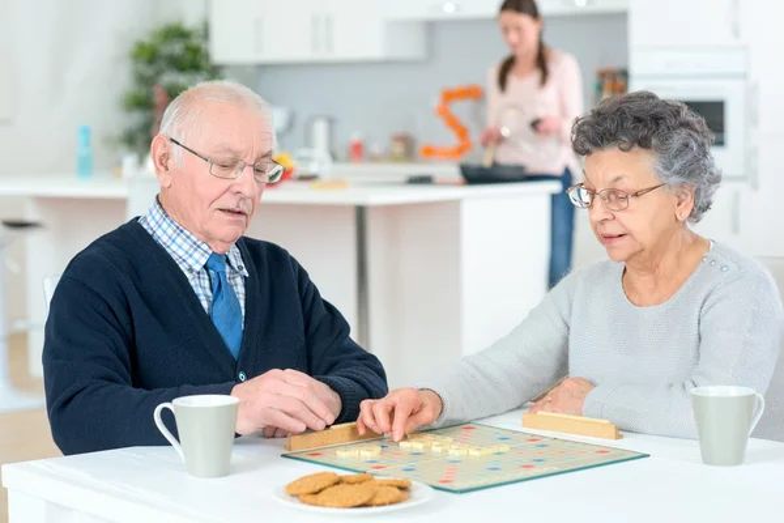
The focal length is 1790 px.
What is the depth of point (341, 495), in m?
2.12
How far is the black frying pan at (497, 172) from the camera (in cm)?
654.1
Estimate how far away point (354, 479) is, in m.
2.19
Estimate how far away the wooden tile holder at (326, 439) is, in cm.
254.4
